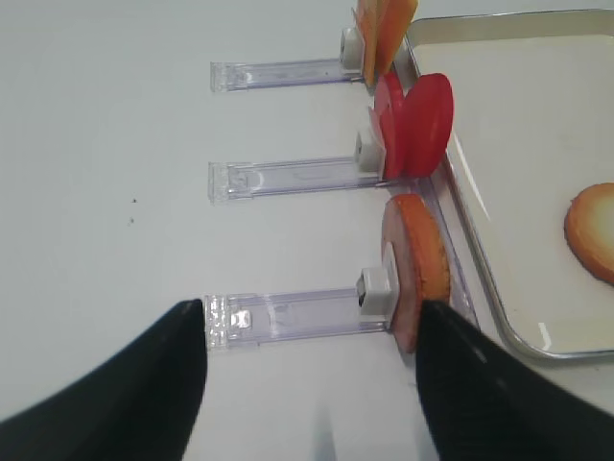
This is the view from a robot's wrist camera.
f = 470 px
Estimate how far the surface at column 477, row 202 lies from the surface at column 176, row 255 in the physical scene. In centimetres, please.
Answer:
about 24.7 cm
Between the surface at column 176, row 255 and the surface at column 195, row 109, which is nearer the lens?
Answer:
the surface at column 176, row 255
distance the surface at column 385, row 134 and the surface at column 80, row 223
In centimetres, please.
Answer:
about 25.4 cm
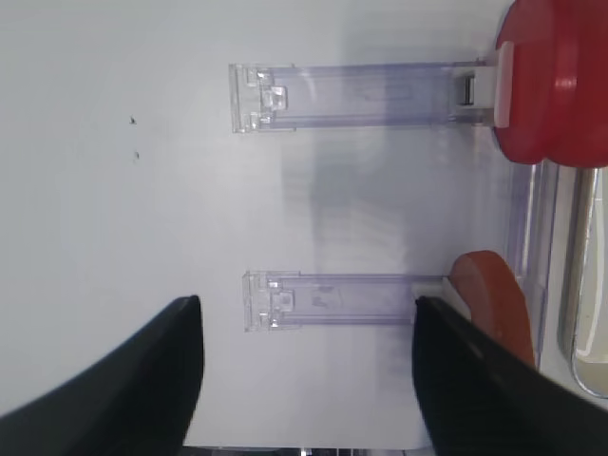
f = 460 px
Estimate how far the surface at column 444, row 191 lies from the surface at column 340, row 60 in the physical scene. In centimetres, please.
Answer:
about 10.0 cm
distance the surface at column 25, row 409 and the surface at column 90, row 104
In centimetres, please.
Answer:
about 24.9 cm
